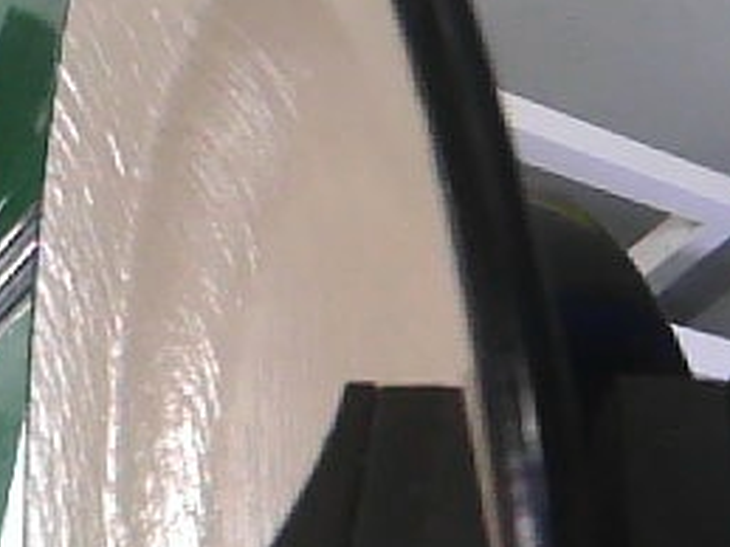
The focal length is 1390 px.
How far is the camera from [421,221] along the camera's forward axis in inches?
6.46

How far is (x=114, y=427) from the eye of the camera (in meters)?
0.26

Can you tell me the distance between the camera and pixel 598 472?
97 mm

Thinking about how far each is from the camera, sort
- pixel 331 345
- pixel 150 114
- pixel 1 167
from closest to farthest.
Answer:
pixel 331 345
pixel 150 114
pixel 1 167

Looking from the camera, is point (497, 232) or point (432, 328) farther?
point (432, 328)

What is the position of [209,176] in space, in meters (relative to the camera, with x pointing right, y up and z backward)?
(-0.024, 0.015, -0.224)

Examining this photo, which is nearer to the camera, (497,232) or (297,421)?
(497,232)

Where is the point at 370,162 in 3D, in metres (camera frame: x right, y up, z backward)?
(0.001, 0.014, -0.176)

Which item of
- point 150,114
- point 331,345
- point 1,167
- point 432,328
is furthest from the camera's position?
point 1,167

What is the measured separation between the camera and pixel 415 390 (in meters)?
0.11

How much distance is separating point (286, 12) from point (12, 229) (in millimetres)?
1038

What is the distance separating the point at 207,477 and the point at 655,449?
14.2 cm

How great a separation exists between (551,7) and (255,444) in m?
1.81

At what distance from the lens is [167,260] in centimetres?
24.0

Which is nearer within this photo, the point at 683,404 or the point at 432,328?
the point at 683,404

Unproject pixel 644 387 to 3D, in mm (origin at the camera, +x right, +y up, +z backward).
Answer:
(21, -9, -105)

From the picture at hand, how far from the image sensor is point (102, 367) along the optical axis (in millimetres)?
259

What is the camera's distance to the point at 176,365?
0.24m

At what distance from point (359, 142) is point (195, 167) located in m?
0.06

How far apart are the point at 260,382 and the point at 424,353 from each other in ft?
0.18

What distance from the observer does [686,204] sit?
49.81 inches

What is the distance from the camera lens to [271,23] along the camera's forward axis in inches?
7.47
